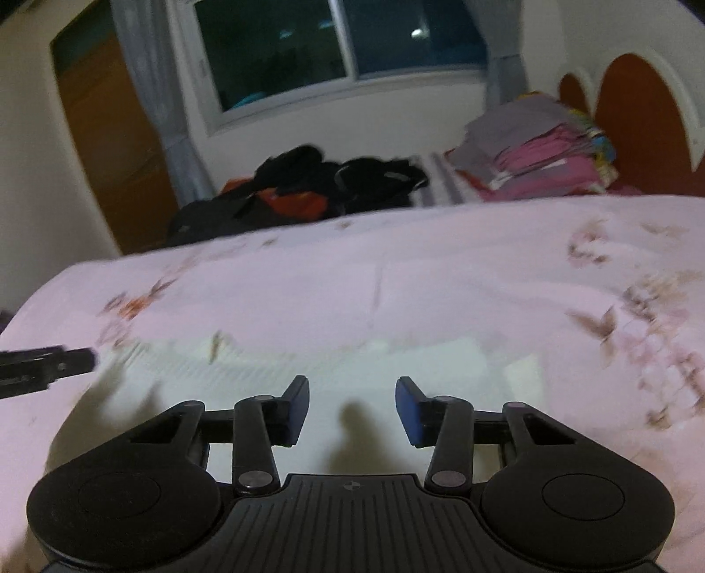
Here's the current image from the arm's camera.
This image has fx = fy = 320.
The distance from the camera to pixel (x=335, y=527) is 4 centimeters.
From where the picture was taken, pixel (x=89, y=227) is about 195 centimeters away.
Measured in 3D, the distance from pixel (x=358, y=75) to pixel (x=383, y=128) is 35 centimeters.
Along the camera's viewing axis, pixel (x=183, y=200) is 174 centimeters out.
